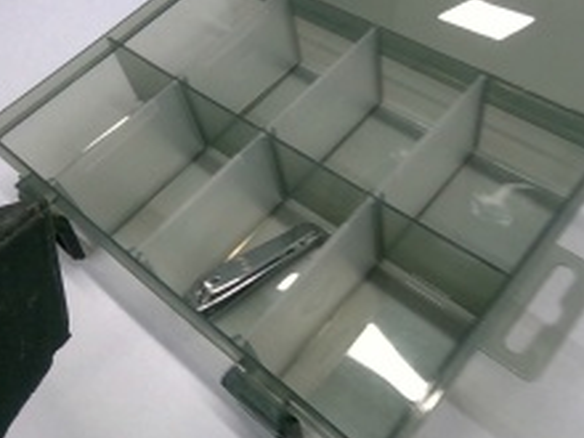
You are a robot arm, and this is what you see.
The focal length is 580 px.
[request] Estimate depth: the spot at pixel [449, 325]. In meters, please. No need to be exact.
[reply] Around 0.20 meters.
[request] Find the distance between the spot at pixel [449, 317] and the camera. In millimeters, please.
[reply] Somewhere near 199 millimeters.
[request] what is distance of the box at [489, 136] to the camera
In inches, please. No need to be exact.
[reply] 9 inches or so.
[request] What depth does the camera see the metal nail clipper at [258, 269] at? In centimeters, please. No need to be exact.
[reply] The metal nail clipper at [258, 269] sits about 22 centimeters away.
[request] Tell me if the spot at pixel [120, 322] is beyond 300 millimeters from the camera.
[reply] no
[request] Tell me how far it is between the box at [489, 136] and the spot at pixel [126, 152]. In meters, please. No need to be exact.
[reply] Roughly 0.15 meters.
